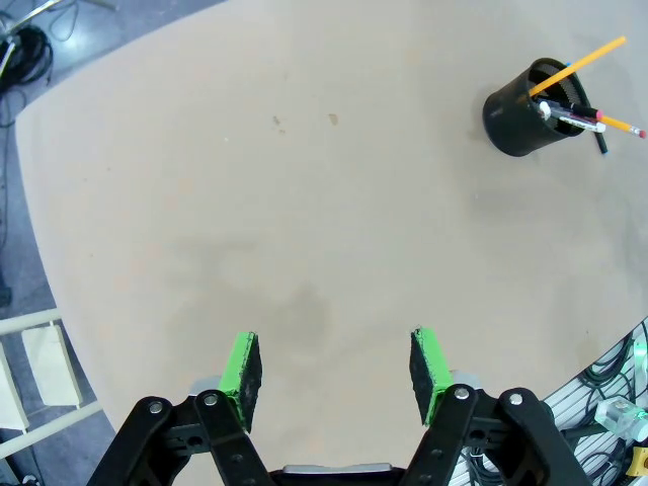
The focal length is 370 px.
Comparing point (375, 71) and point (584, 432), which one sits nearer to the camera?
point (375, 71)

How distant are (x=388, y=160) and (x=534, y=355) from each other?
0.289 m

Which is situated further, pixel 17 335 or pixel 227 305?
pixel 17 335

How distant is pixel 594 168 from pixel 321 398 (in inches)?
17.50

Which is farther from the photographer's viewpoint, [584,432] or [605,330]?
[584,432]

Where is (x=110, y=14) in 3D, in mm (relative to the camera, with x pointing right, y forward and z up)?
(-900, 1140, 986)

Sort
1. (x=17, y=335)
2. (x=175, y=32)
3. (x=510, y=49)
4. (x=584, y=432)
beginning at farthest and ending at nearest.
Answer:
(x=17, y=335), (x=584, y=432), (x=510, y=49), (x=175, y=32)

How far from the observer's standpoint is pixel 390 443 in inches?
14.57

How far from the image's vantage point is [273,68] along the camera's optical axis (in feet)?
1.157

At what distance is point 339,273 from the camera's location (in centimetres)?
36.2

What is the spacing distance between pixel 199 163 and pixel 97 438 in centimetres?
147.4

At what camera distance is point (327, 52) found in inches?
14.02

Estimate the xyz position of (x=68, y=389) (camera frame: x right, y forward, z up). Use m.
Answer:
(-0.941, 1.052, -0.519)

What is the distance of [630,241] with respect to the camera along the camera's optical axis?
39.0 centimetres

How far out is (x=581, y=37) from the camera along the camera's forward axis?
381mm

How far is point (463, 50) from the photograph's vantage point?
36.7cm

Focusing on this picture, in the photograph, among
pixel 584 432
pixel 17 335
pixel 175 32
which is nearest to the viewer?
pixel 175 32

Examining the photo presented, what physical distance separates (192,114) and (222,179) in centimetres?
7.8

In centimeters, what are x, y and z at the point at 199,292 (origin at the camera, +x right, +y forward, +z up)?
(-12.4, 35.3, -4.4)

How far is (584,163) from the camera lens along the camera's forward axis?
0.382 meters

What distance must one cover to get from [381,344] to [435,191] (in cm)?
16.8

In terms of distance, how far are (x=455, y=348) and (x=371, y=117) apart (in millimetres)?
261

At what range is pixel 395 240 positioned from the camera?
0.365 m
